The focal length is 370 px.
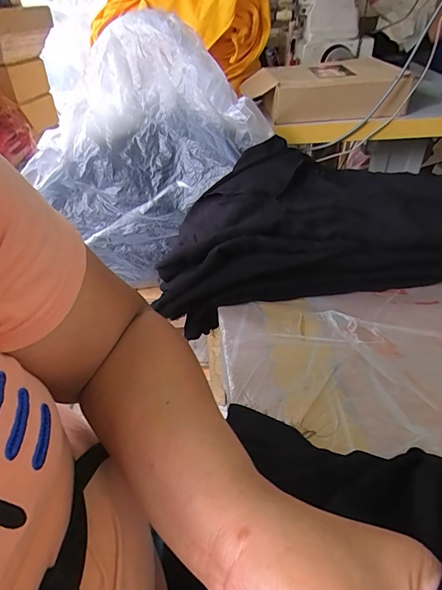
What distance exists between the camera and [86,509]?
24.0 cm

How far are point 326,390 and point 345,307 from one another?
13.2 cm

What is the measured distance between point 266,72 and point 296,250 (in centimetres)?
52.7

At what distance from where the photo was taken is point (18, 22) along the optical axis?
153.2 centimetres

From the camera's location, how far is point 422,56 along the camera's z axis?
1.180 metres

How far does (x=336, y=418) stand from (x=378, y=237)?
0.250 meters

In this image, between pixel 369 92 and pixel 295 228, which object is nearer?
pixel 295 228

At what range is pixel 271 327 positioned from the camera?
446mm

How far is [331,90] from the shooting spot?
27.54 inches

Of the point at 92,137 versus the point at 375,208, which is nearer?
the point at 375,208

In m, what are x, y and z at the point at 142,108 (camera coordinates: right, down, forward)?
(-0.150, -0.357, 0.714)

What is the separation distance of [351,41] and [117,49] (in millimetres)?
520

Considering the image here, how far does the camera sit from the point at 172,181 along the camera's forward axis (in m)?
0.729

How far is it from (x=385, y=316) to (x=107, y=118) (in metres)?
0.609

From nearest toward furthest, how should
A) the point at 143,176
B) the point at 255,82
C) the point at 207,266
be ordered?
the point at 207,266 → the point at 143,176 → the point at 255,82

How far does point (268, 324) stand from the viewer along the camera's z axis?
0.450 meters

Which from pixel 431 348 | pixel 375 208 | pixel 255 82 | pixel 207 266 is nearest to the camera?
pixel 431 348

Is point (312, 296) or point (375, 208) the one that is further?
point (375, 208)

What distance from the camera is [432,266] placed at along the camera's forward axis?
0.487 meters

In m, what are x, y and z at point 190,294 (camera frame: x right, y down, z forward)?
(-0.041, -0.001, 0.500)

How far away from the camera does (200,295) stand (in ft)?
1.626

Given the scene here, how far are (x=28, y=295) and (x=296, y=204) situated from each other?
478 millimetres

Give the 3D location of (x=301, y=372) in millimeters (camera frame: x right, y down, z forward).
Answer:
(84, 80, 388)
